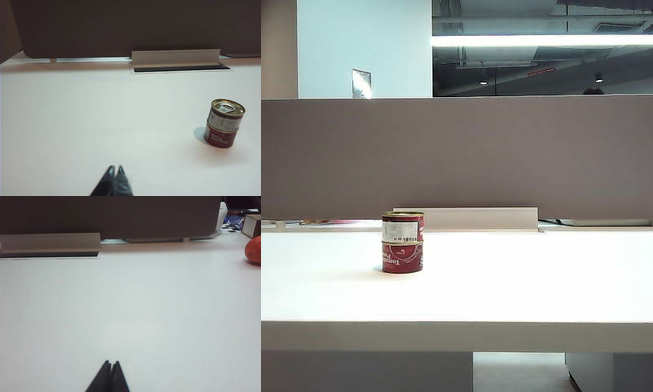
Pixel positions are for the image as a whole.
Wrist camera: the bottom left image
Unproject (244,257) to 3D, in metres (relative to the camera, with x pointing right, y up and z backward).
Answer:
(0.357, 0.114, -0.626)

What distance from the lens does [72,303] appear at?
0.42 m

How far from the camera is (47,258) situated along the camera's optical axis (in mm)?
669

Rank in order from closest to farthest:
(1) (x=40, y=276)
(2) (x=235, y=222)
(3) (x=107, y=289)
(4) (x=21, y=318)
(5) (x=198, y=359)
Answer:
(5) (x=198, y=359), (4) (x=21, y=318), (3) (x=107, y=289), (1) (x=40, y=276), (2) (x=235, y=222)

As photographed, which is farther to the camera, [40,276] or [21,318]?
[40,276]

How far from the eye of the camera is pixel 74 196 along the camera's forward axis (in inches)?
27.01

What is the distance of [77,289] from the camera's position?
0.47m

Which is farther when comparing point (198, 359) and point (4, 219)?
point (4, 219)

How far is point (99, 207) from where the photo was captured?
705 mm

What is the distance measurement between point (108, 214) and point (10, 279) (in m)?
0.39

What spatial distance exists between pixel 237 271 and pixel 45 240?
65.1cm

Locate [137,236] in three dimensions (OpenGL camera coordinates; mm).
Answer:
(26, 219, -765)

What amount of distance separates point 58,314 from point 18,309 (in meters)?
0.09

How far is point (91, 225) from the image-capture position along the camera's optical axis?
0.74m

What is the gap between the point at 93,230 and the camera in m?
0.75

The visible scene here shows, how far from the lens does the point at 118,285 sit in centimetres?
48.9

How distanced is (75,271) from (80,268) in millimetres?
23

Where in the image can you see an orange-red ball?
(258, 250)
